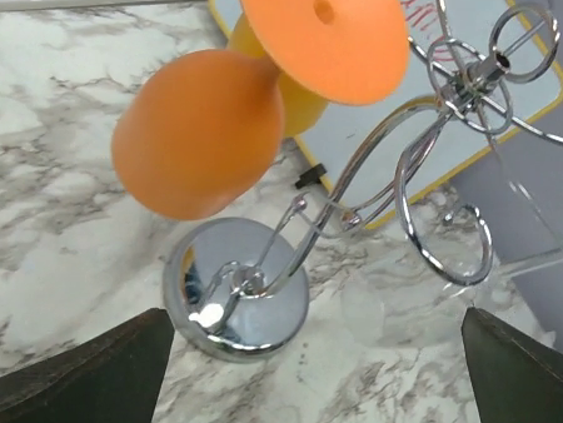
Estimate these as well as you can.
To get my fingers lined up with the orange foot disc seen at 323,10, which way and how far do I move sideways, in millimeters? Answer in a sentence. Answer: The left-right offset of the orange foot disc seen at 323,10 with respect to the end effector is 1 millimeter to the right.
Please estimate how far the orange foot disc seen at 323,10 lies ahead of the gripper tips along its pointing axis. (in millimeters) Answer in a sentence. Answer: The forward offset of the orange foot disc seen at 323,10 from the gripper's fingertips along the approach axis is 104 millimeters.
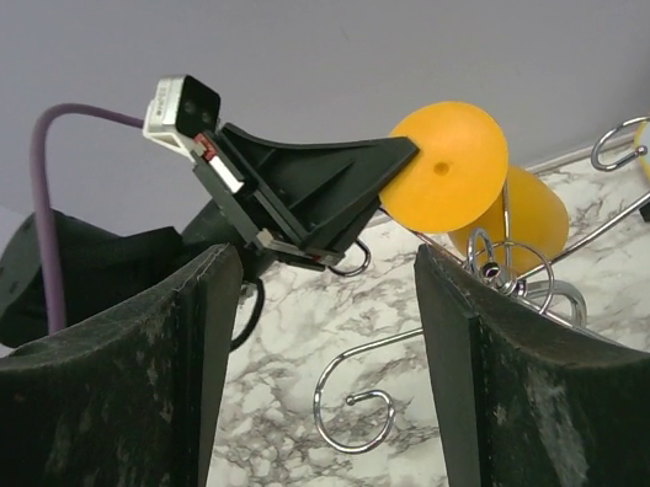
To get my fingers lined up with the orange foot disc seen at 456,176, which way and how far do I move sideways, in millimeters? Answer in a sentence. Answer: The left-right offset of the orange foot disc seen at 456,176 with respect to the end effector is 66 millimeters to the right.
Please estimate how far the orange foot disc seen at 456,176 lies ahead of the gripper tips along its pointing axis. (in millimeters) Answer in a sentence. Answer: The forward offset of the orange foot disc seen at 456,176 from the gripper's fingertips along the approach axis is 92 millimeters.
